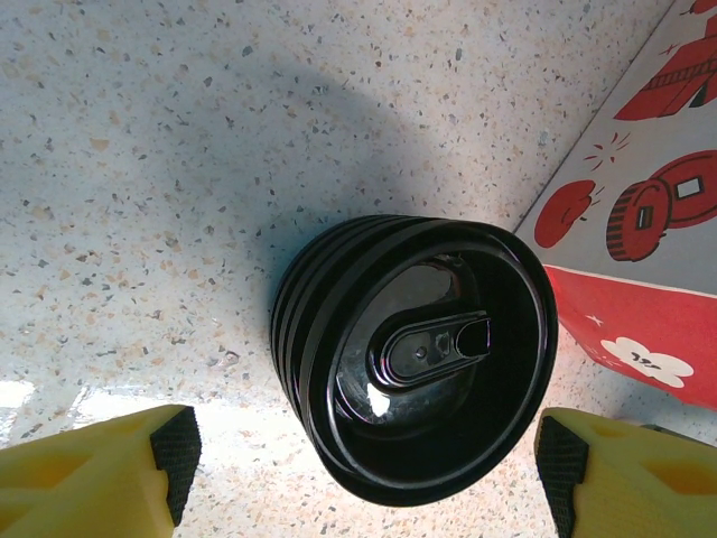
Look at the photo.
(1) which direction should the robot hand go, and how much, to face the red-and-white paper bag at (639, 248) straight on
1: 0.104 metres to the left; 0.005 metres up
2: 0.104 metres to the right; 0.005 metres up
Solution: 2
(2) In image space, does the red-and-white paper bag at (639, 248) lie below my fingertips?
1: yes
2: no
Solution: 2
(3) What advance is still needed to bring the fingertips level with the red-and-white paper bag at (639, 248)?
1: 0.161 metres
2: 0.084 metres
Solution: 2
